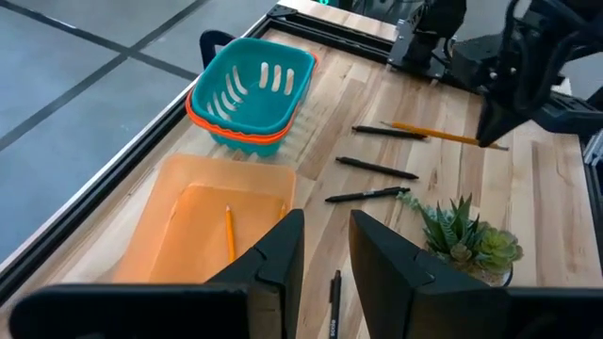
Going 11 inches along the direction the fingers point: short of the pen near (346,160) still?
yes
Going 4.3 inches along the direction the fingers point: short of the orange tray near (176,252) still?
yes
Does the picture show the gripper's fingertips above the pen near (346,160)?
no
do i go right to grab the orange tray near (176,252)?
no
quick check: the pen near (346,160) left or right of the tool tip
right
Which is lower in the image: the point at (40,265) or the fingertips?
the point at (40,265)
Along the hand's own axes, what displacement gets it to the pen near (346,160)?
2.5 inches to the right; 4.2 inches down; 16.1 inches forward
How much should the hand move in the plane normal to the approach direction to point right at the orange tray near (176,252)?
7.3 inches to the left; 7.5 inches down
